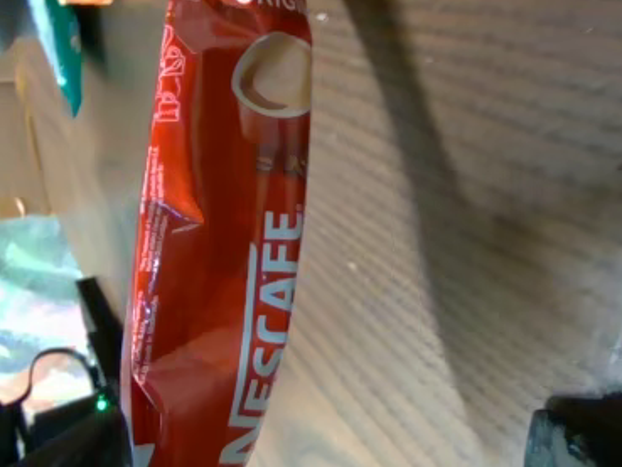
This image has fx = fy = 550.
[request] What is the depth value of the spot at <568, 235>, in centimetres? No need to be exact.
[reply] It's about 8 centimetres away.
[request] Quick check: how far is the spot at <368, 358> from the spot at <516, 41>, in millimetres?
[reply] My estimate is 85 millimetres.
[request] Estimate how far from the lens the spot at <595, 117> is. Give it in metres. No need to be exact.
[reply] It's 0.07 metres away.
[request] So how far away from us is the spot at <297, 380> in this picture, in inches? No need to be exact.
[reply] It's about 7 inches away.
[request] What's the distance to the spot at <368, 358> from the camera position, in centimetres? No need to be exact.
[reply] Approximately 14 centimetres.
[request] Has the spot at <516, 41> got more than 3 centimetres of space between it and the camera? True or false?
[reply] True.
